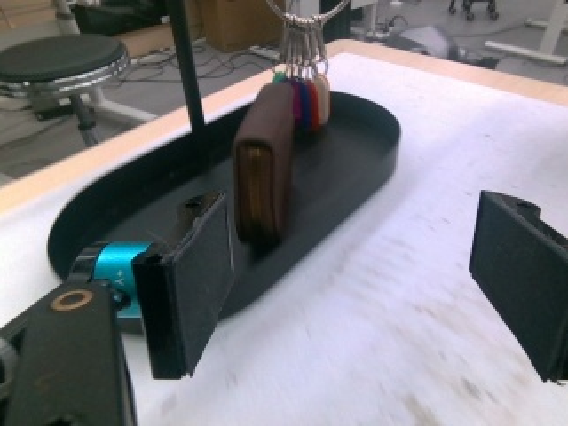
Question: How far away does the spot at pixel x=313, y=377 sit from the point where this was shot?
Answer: The depth is 19.8 centimeters.

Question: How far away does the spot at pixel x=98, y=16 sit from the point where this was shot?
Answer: The depth is 223.1 centimeters.

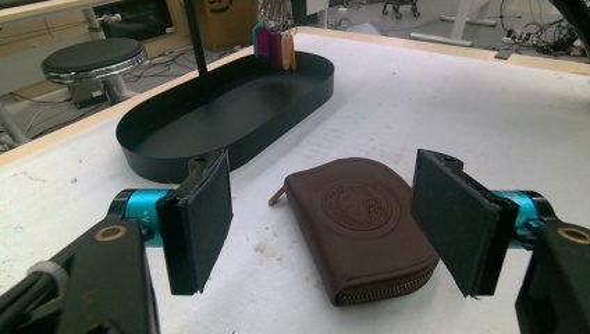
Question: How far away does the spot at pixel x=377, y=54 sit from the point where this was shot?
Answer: The depth is 52.0 centimeters.

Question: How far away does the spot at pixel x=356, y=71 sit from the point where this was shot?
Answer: The depth is 46.6 centimeters.

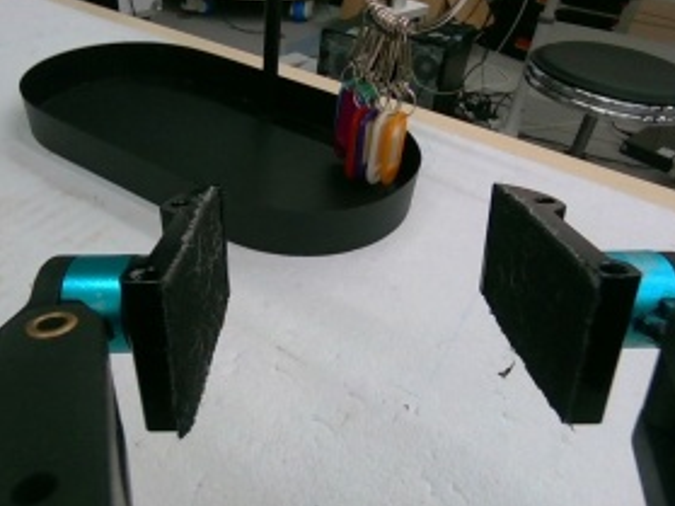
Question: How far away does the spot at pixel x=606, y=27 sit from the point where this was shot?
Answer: The depth is 184.7 centimeters.

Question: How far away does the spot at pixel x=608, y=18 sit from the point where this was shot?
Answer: The depth is 184.0 centimeters.

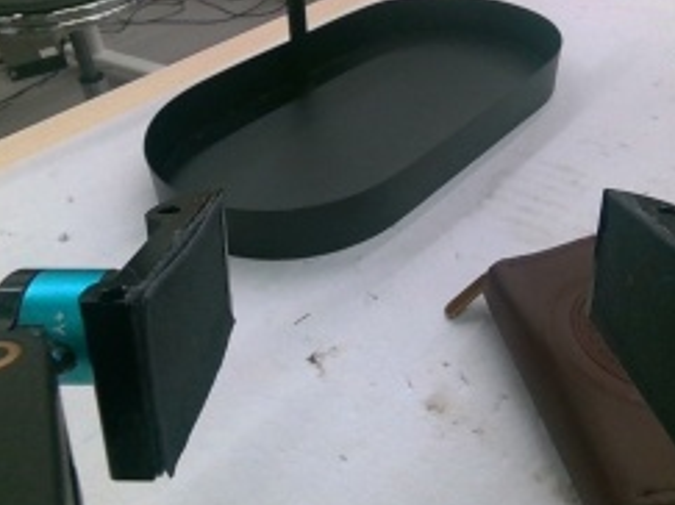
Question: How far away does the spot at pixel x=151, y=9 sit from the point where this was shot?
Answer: The depth is 231.6 centimeters.

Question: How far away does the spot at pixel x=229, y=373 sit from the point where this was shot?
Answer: The depth is 24.1 centimeters.

